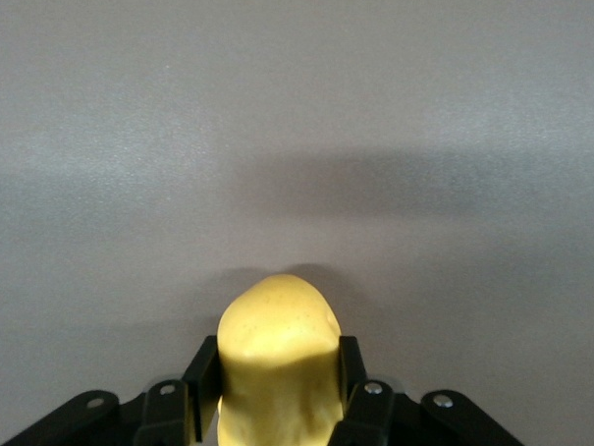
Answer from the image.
Q1. What's the camera depth reading for the spot at pixel (447, 317)?
A1. roughly 18.0 centimetres

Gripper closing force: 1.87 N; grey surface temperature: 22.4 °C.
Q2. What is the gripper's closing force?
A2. 1.87 N

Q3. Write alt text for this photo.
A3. A black robotic gripper holds a rounded yellow object in front of a plain grey surface.

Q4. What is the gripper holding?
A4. The gripper is holding a smooth, rounded yellow object that looks like a potato or a mango.

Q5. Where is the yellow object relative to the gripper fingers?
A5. The yellow object is between the two black gripper fingers.

Q6. From this vantage point, how far off is the potato at pixel (277, 367)?
A6. roughly 13.1 centimetres

